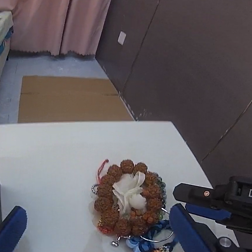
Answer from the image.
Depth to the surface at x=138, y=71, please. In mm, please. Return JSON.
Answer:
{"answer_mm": 1117}
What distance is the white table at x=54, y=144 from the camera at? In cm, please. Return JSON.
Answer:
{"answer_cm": 24.1}
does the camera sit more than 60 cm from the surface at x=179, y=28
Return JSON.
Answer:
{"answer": true}
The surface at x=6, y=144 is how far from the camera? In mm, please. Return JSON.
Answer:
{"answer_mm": 208}
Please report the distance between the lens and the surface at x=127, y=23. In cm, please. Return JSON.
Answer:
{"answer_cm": 119.2}
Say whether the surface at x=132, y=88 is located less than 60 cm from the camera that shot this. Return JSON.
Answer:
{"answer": false}
